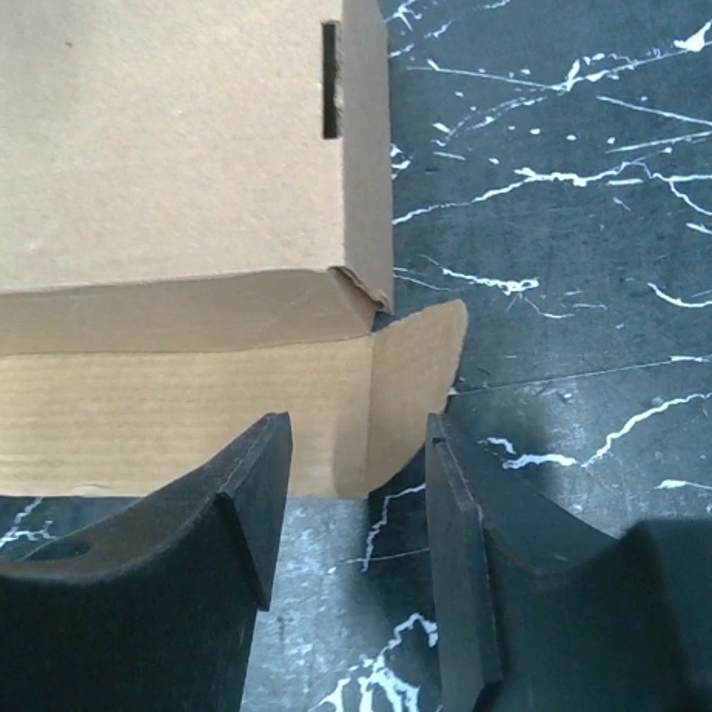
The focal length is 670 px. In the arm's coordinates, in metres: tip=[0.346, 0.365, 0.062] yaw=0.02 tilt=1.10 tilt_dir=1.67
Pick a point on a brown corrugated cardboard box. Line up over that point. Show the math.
Brown corrugated cardboard box: pixel (62, 171)
Where the gripper would land: (377, 441)
Gap right in the image ~ -0.069 m
Gap up in the image ~ 0.061 m
Image right, in the arm's axes = (cos(yaw), sin(yaw)) = (cos(0.02), sin(0.02)) = (1.000, 0.020)
Image up, in the arm's axes = (-sin(yaw), cos(yaw)) = (-0.020, 1.000)
Move = gap right * image right + gap up * image up = -0.069 * (1.000, 0.020) + 0.061 * (-0.020, 1.000) = (-0.070, 0.060) m
Goal = tip + move = (0.346, 0.365) + (-0.070, 0.060) = (0.276, 0.425) m
Length of the move = sqrt((-0.070)**2 + 0.060**2) = 0.092 m
Lined up before moving (within 0.02 m)? 0.092 >= 0.02, so no
